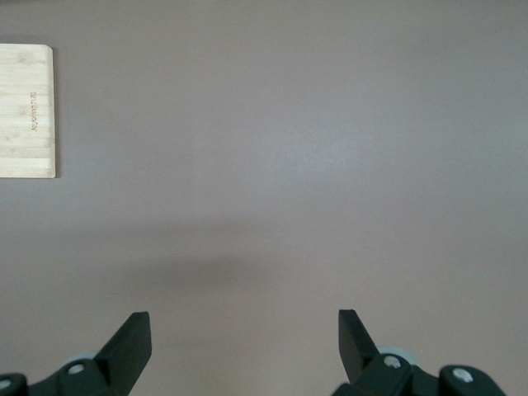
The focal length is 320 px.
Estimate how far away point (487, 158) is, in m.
0.605
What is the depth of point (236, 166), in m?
0.602
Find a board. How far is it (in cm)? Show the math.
Location: (26, 63)
Edge pixels: (27, 44), (27, 177)
Span in pixels = 177 - 44 = 133 px
Real span ≈ 23.9 cm
Depth = focal length * real span / span in pixels = 320 * 23.9 / 133 = 57.5 cm
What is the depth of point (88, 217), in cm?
60.4
